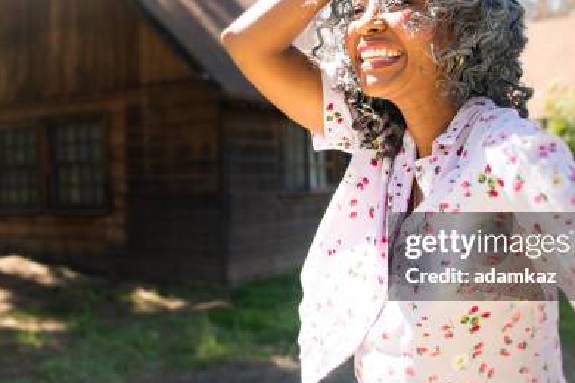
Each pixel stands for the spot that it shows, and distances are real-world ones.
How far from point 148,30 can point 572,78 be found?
999 centimetres

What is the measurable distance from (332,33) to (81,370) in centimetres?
547

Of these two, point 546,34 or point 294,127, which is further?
point 546,34

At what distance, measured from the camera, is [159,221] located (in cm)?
1104

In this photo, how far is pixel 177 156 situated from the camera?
1087 centimetres

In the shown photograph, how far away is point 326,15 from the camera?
1.66 metres

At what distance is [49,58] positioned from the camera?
12228 millimetres

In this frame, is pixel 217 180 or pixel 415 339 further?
pixel 217 180

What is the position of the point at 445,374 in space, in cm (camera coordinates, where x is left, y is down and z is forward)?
(-30, 35, 128)

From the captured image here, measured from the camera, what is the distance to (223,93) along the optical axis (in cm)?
992

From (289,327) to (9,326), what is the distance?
3374 mm

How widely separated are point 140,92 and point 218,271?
3.27 m

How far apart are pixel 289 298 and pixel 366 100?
318 inches

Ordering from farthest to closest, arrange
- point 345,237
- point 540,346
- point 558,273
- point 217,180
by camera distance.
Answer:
point 217,180 → point 345,237 → point 540,346 → point 558,273

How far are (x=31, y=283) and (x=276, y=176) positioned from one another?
425cm

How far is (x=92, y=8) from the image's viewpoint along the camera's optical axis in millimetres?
11598

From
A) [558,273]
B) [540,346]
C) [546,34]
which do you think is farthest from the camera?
[546,34]

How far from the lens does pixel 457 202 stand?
1212 millimetres

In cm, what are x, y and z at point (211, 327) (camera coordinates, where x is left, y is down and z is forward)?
(85, 152, 765)

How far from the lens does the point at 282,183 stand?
11.8 m

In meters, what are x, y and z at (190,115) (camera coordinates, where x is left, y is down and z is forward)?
(1.54, -1.21, 10.71)

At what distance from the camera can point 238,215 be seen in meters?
10.7
